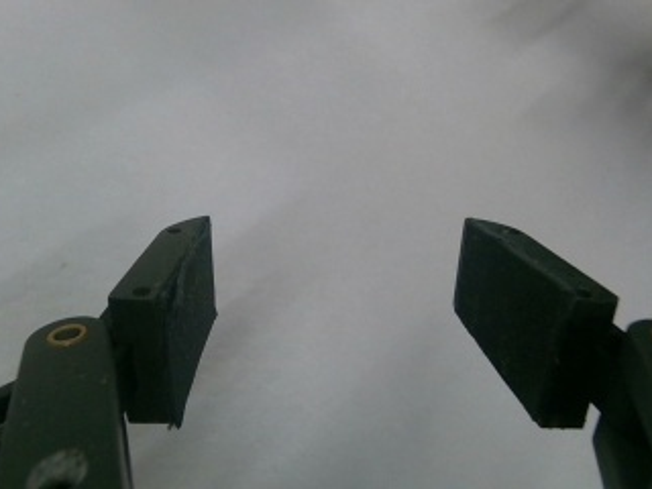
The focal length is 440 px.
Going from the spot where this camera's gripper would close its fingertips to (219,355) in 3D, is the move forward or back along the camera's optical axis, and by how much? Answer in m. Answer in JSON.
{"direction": "forward", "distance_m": 0.023}

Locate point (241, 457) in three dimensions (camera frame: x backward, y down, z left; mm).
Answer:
(-127, 62, 25)

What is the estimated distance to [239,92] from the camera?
185mm

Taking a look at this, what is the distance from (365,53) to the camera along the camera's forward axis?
8.99 inches

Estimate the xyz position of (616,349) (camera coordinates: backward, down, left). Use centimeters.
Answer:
(-7.5, 1.7, -4.7)

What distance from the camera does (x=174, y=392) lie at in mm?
73

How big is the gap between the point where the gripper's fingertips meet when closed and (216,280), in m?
0.051

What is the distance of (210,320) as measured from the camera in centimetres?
10.2

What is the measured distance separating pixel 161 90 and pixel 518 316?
5.94 inches

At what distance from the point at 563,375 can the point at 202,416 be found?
9.5 cm

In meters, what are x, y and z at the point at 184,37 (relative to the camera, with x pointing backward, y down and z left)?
(-0.186, -0.090, 0.062)

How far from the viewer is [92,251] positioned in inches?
5.27

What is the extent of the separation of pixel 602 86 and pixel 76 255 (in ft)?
1.086

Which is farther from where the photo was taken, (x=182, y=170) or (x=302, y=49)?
(x=302, y=49)

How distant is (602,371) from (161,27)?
19.5 centimetres

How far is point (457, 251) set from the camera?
19.4cm

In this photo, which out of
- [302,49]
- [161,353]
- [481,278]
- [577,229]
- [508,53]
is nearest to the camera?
[161,353]

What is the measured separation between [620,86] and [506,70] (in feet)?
0.330

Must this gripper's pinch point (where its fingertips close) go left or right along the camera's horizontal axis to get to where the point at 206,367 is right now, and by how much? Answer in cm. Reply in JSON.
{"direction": "left", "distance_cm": 3.8}

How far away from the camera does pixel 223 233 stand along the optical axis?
0.155m

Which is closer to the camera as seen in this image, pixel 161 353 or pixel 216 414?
pixel 161 353

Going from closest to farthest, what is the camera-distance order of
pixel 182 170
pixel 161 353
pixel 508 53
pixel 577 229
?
pixel 161 353, pixel 182 170, pixel 577 229, pixel 508 53

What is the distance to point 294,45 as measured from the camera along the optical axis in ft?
0.690

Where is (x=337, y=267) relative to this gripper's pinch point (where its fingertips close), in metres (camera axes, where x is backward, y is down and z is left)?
(-0.054, 0.002, -0.003)

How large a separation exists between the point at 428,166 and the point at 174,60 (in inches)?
4.80

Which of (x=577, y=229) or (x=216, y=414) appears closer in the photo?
(x=216, y=414)

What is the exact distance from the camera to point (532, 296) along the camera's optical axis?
83 mm
